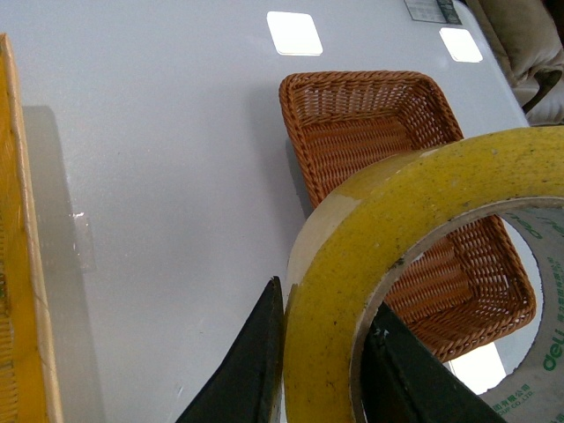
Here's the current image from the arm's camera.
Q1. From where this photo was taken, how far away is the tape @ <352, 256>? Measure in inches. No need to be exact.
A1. Looks like 3 inches.

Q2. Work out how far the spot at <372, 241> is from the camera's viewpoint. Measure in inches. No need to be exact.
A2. 3 inches from the camera.

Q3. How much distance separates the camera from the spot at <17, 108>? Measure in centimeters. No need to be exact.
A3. Close to 29 centimeters.

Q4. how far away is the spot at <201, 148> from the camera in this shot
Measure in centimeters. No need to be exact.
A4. About 41 centimeters.

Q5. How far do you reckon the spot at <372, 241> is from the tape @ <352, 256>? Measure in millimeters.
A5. About 5 millimeters apart.

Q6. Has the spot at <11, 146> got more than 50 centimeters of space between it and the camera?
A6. No

